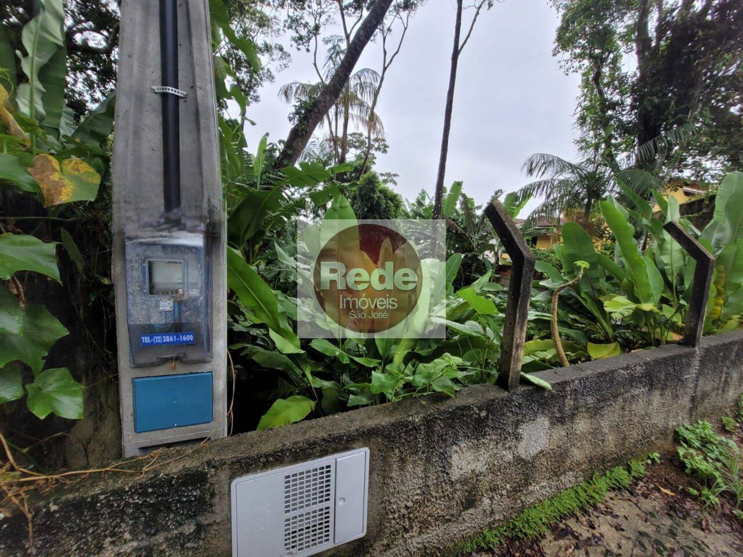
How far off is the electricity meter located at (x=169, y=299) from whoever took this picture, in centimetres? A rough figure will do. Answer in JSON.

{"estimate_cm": 102}

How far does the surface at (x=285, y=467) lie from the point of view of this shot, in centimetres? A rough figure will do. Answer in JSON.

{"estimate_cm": 112}

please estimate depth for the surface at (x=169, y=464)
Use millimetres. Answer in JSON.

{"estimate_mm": 1038}

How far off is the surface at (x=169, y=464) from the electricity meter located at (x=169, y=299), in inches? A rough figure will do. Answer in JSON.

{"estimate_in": 18}

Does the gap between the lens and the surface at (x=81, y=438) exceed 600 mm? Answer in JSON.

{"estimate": true}

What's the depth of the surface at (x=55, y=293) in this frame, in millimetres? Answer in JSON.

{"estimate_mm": 1147}

